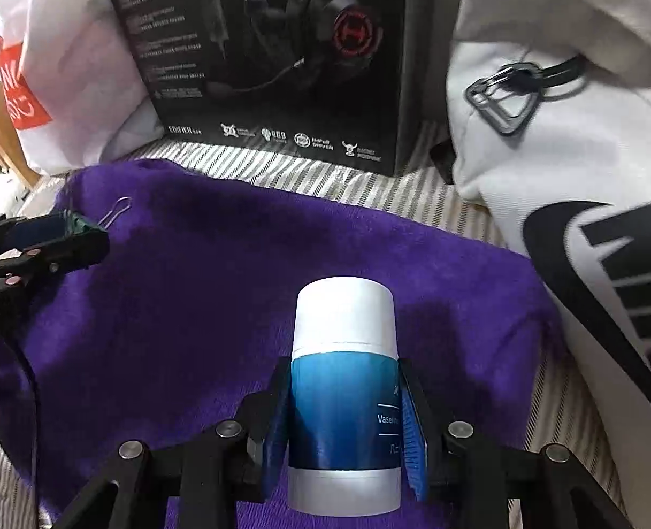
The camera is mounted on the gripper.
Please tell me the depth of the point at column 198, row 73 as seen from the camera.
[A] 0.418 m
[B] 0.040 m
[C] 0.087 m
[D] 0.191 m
D
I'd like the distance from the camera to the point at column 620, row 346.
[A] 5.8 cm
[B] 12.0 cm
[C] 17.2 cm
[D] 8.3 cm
D
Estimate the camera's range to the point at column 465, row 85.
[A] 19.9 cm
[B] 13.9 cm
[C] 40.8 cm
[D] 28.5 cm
B
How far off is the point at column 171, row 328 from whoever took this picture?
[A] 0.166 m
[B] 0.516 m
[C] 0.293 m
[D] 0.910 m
A
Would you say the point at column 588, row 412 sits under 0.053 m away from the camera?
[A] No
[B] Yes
A
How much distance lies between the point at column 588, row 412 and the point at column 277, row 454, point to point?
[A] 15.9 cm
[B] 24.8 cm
A
